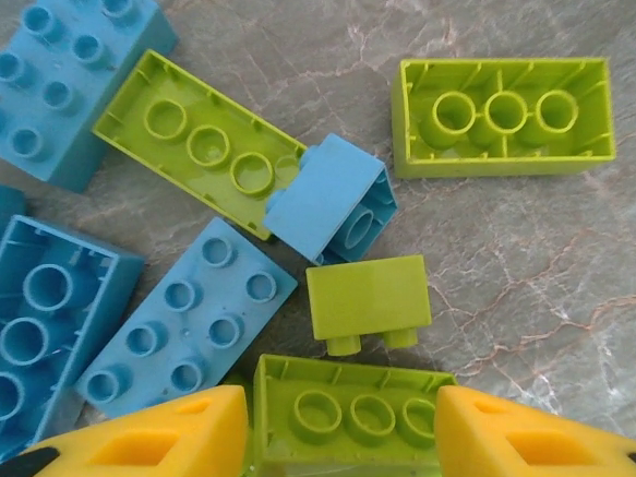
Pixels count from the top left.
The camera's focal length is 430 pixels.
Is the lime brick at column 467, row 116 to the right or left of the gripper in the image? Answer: right
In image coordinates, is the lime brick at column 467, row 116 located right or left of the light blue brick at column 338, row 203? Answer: right
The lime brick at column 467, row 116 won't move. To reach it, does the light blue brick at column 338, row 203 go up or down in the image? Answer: up
